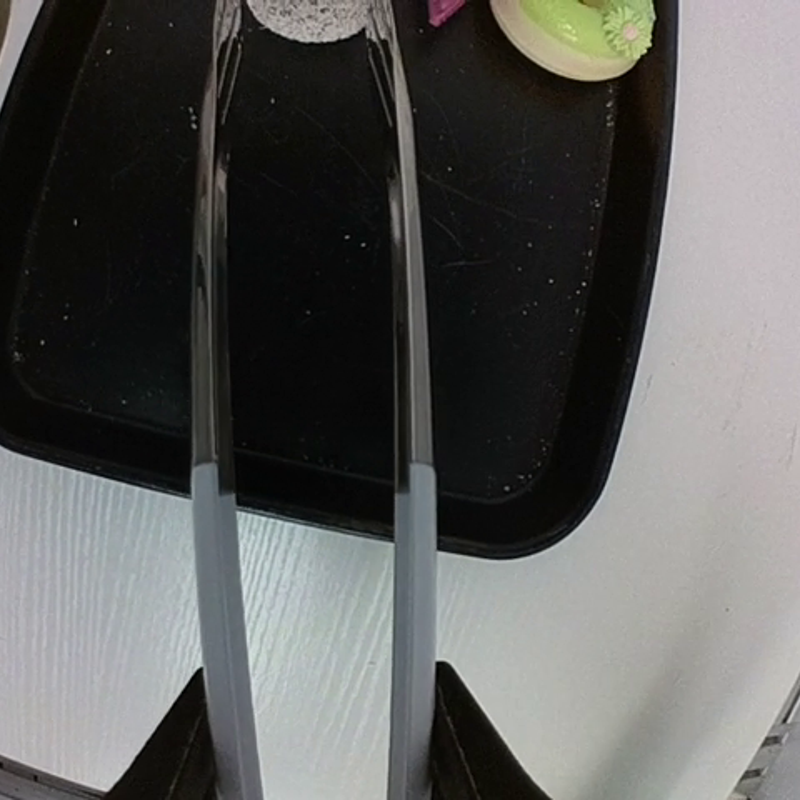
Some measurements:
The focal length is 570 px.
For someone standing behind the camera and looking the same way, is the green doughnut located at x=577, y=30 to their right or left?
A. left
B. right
B. right
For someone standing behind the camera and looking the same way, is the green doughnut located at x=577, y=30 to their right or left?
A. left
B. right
B. right
